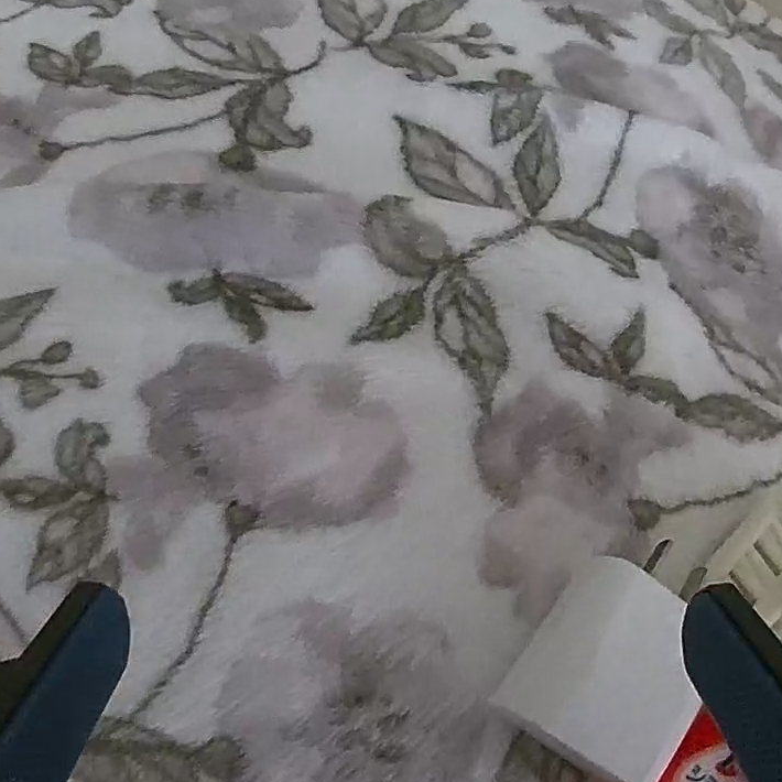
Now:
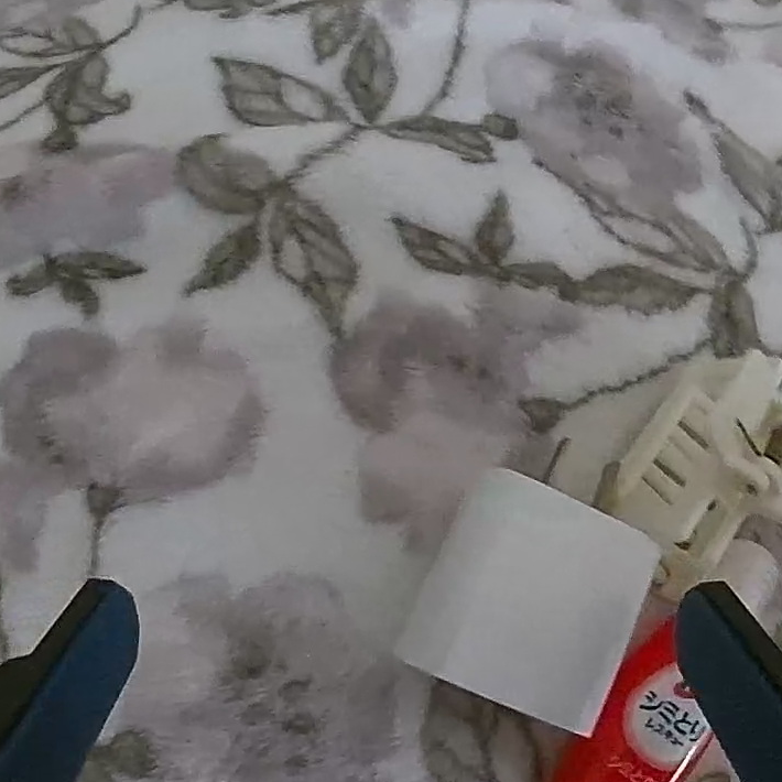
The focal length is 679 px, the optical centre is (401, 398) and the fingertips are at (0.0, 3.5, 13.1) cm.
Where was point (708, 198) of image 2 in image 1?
out of view
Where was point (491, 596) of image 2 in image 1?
[584, 662]
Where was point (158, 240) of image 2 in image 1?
[331, 284]
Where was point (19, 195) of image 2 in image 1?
[200, 205]
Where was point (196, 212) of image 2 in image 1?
[373, 266]
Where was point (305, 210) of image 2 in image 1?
[471, 288]
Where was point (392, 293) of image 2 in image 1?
[538, 382]
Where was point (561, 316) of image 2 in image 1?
[673, 430]
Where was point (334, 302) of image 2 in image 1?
[487, 379]
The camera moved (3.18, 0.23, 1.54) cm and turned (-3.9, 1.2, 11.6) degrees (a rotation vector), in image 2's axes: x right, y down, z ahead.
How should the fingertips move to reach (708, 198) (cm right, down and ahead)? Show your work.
In image 1: out of view, so can't triangulate
Estimated depth ≈ 18.5 cm
Right of the camera ≈ 9.4 cm
Down from the camera ≈ -6.1 cm
Offset = (right, down, depth) - fingertips = (9.4, -6.1, 18.5) - (0.0, 3.5, 13.1) = (9.4, -9.6, 5.4) cm
Would closing now pinch that exact spot? no
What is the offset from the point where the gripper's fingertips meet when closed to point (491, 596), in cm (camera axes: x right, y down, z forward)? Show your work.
In image 1: (584, 662)
Lens distortion: too large to triangulate
Estimated depth ≈ 12.0 cm
Right of the camera = (x - centre x) × depth / focal length = (491 - 401) × 12.0 / 679 = 1.6 cm
Down from the camera = (y - centre y) × depth / focal length = (596 - 398) × 12.0 / 679 = 3.5 cm
Offset = (right, down, depth) - fingertips = (1.6, 3.5, 12.0) - (0.0, 3.5, 13.1) = (1.6, 0.0, -1.1) cm
Would closing now pinch that exact spot? yes
